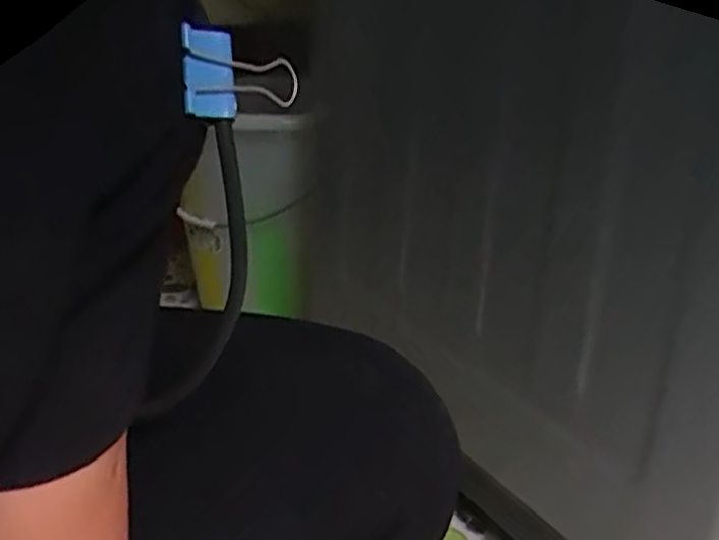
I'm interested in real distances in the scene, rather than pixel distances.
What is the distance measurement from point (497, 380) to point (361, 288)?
0.19m

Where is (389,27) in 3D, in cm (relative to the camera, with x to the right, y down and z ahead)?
(2.7, -21.8, 66.4)

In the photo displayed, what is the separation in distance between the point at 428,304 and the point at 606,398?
18.7 centimetres

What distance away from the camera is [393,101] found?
0.66m

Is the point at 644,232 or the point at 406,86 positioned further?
the point at 406,86

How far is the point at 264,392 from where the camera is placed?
33.6cm

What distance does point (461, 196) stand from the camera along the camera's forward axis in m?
0.58

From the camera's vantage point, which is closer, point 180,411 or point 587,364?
point 180,411

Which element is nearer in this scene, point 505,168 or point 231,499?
point 231,499

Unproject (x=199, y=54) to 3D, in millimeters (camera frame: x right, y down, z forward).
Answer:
(-46, -62, 211)

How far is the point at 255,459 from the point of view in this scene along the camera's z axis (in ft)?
1.10

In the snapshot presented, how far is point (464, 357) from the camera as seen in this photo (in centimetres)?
62.7

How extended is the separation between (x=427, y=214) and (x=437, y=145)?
0.197ft

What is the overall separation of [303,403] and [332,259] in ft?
1.45

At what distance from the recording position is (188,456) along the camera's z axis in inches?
13.32

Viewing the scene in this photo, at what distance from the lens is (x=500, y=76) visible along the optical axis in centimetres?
51.2

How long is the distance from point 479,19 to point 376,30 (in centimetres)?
16.4

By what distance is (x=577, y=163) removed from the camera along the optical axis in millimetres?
472

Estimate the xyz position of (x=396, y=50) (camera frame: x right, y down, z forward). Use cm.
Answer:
(3.3, -19.5, 65.6)

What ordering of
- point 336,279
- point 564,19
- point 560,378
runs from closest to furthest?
point 564,19
point 560,378
point 336,279

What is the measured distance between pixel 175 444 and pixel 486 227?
0.31 metres

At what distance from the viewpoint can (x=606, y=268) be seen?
498mm

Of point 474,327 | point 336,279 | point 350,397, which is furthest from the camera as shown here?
point 336,279
